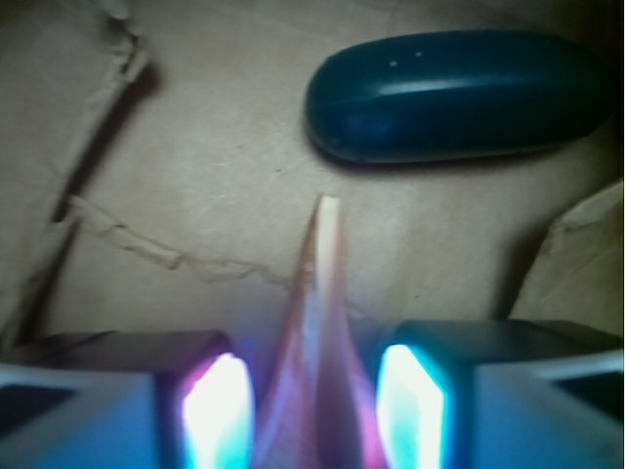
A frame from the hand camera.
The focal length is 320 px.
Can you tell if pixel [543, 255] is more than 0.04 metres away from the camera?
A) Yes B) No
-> A
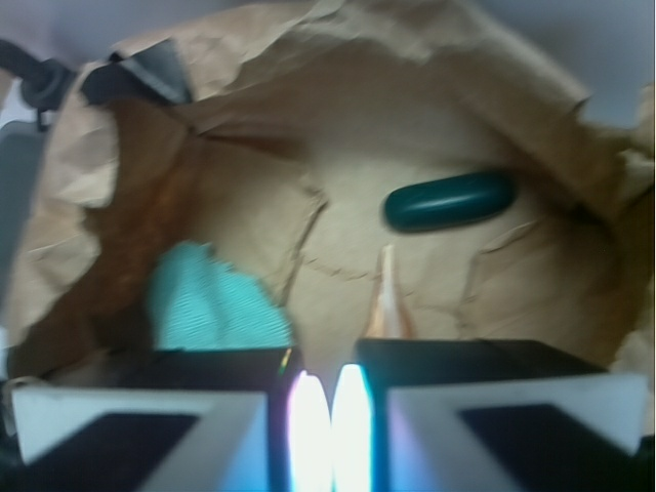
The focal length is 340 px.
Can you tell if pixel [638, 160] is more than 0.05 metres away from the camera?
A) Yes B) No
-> A
